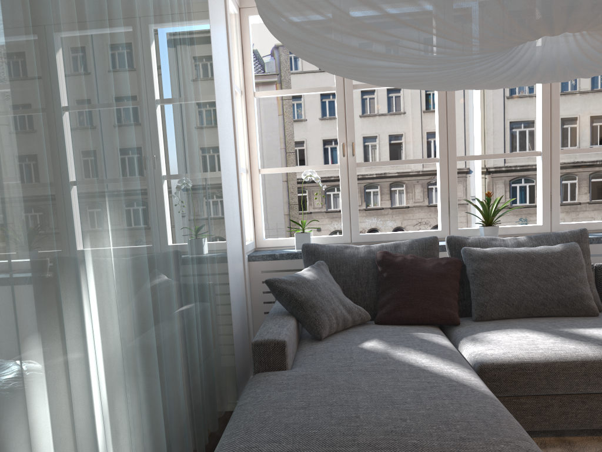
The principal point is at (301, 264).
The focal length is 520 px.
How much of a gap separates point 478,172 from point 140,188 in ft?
89.0

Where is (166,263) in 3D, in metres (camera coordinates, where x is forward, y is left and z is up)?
(1.81, 0.47, 0.01)

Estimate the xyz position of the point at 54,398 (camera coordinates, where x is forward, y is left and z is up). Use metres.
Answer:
(1.07, 0.51, -0.28)

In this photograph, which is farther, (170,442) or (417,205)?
(417,205)

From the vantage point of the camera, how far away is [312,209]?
60831 mm

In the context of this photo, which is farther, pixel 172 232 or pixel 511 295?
pixel 511 295

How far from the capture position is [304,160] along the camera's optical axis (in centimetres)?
6053

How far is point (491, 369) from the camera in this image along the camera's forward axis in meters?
2.21

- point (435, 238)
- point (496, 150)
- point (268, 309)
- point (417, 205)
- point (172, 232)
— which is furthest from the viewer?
point (417, 205)

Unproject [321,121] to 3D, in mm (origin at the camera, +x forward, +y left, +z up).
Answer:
(59302, -2314, 16363)

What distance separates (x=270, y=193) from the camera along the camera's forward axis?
61.0m

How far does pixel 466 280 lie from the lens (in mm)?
2997

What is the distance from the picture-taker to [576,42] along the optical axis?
1.33 m

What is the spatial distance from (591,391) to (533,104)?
52690mm

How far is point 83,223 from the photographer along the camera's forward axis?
123 cm

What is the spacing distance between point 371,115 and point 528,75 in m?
58.5

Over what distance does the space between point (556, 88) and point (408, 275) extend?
1.76m

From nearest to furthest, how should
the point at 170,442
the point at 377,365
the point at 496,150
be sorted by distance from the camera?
the point at 170,442
the point at 377,365
the point at 496,150

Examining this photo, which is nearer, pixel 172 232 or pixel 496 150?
pixel 172 232

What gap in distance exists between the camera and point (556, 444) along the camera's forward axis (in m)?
2.28

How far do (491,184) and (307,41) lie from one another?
5350 centimetres

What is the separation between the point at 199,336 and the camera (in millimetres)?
2183

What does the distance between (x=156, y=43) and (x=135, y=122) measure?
1.35ft
